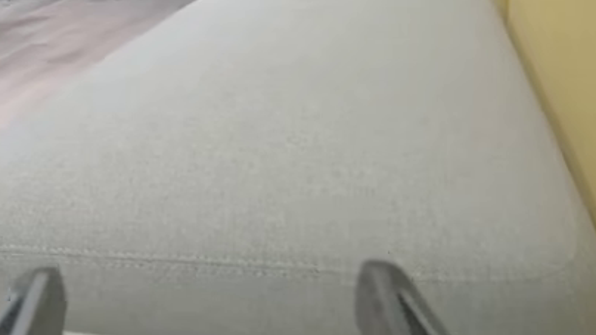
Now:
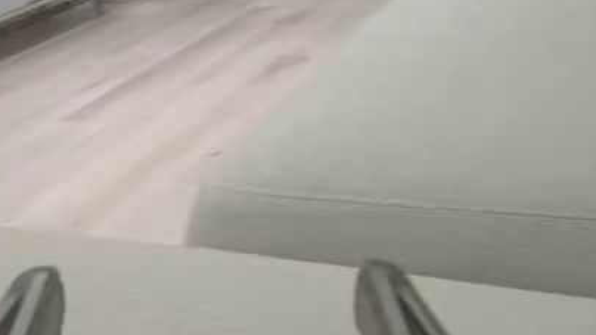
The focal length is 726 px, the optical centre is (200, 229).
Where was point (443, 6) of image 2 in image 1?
[162, 54]
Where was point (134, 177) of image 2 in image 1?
out of view
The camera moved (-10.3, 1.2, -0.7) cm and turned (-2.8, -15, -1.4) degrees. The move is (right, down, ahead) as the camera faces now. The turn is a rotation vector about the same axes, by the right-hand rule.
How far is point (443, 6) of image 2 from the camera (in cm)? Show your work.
Same point in image 1: (162, 54)
Lens distortion: small
Corrected for the turn = (162, 54) rotated by (2.8, 15, 1.4) degrees = (360, 13)
Disparity in x = 360 − 443 = -83 px
Pixels from centre = 360 − 200 = 160 px
Depth = (focal length × move right − pixels from centre × move ahead) ÷ disparity = (726 × (-10.3) − 160 × (-0.7)) ÷ (-83) = (-7477.8 − (-112)) ÷ (-83) = -7365.8 ÷ (-83) = 88.7 cm
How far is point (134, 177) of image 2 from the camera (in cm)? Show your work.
Same point in image 1: out of view, so can't triangulate
Depth ≈ 152.3 cm
